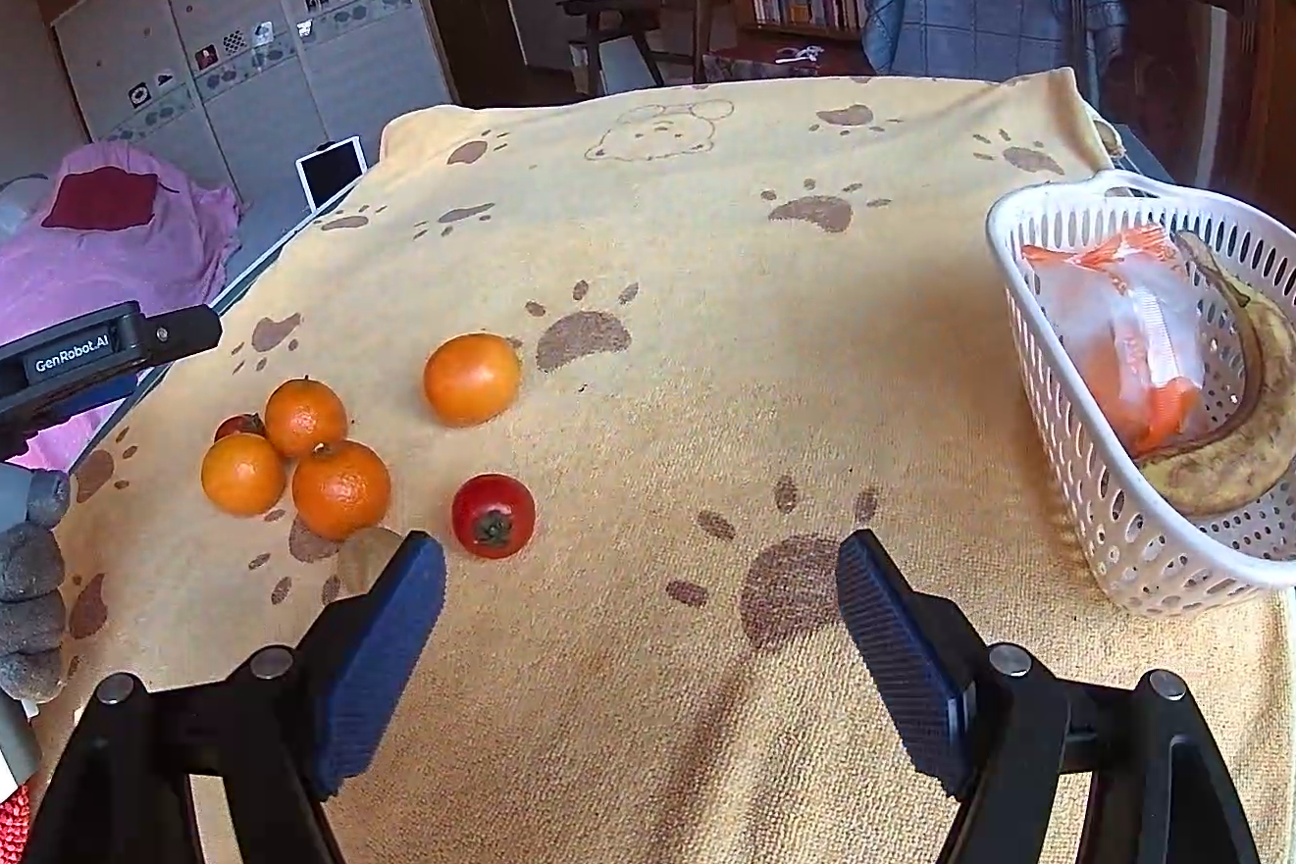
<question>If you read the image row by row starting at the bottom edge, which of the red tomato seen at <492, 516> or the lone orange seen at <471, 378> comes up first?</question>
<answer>the red tomato</answer>
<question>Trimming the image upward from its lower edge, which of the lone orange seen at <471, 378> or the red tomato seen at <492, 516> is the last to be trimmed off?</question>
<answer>the lone orange</answer>
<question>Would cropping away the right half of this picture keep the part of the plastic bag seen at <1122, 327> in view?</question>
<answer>no</answer>
